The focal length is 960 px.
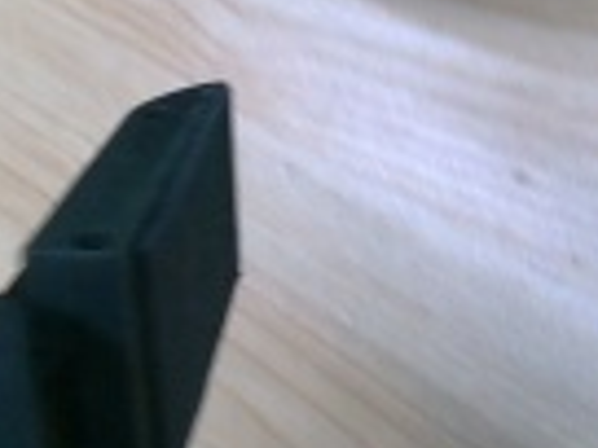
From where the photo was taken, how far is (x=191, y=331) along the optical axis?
0.085m

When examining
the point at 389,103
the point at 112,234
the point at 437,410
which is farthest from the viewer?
the point at 389,103

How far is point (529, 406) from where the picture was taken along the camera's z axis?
5.74 inches

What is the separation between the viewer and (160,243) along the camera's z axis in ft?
0.246

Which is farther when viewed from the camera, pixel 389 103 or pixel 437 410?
pixel 389 103

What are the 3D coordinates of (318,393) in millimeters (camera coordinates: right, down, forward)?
(4, 26, 152)

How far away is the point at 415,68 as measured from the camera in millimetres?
174

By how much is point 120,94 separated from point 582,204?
87 millimetres

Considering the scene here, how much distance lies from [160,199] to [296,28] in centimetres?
11.0

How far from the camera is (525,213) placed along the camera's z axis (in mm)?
159

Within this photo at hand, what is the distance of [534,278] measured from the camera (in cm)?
15.4

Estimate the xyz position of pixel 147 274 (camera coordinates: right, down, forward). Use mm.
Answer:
(-11, 4, 73)

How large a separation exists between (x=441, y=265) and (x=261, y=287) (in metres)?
0.030

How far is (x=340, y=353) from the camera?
0.154 meters

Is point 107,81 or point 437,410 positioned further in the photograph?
point 107,81

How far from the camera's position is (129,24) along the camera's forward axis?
0.189 meters

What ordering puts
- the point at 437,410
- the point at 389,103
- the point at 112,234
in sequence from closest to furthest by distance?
the point at 112,234 → the point at 437,410 → the point at 389,103

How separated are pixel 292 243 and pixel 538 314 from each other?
4.2 centimetres

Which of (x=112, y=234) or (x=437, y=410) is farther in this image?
(x=437, y=410)

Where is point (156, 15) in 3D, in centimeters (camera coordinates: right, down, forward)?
(-2.8, -4.1, 18.9)

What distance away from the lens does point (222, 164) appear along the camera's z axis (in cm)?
9.6

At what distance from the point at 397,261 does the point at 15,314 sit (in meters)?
0.096

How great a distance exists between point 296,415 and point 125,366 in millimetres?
82
